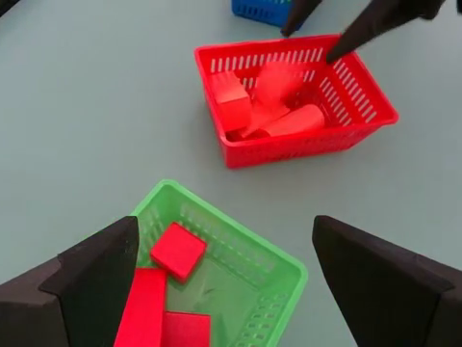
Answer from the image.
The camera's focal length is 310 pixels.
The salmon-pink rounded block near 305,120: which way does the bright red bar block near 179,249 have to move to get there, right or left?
right
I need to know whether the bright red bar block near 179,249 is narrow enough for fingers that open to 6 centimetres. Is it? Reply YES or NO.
YES
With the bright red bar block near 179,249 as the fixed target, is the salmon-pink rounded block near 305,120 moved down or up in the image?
down
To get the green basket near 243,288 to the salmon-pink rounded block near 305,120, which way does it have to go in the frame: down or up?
up
